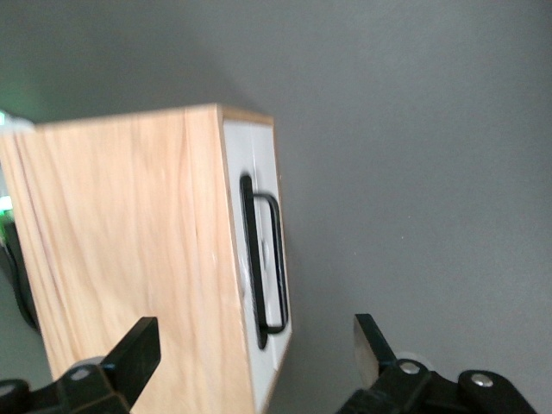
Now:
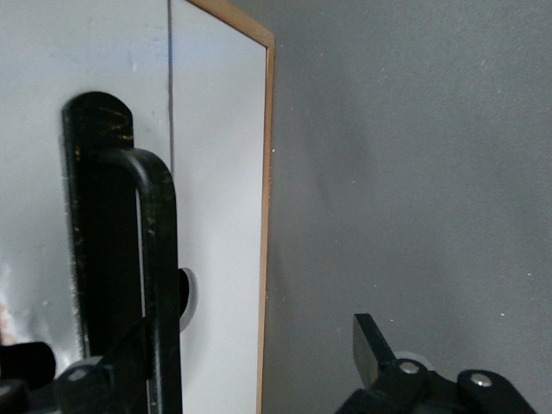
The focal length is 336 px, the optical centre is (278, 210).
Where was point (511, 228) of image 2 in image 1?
[400, 199]
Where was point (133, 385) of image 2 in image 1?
on the gripper
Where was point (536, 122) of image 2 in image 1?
[401, 151]
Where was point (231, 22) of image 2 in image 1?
[262, 123]
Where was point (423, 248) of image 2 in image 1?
[364, 216]
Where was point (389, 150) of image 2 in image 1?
[341, 171]
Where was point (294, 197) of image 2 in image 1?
[295, 201]
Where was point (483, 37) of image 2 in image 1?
[374, 117]
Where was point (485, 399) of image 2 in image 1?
on the gripper
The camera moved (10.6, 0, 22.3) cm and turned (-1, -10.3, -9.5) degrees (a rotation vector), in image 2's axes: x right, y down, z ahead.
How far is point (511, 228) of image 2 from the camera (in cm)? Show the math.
In image 1: (400, 199)
Lens distortion: small
With the camera's turn undone = (400, 199) rotated by (1, 10.3, 9.5) degrees = (474, 219)
Shift in x = 474 - 511 = -37 px
Pixels from centre = 474 - 278 = 196 px
Depth = (focal length * move right - pixels from centre * move ahead) / shift = (336 * 10.6 - 196 * 22.3) / (-37) = (3561.6 - 4370.8) / (-37) = -809.2 / (-37) = 21.9 cm
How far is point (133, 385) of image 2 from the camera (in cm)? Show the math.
In image 1: it moves with the camera, so can't triangulate
Depth ≈ 12.5 cm
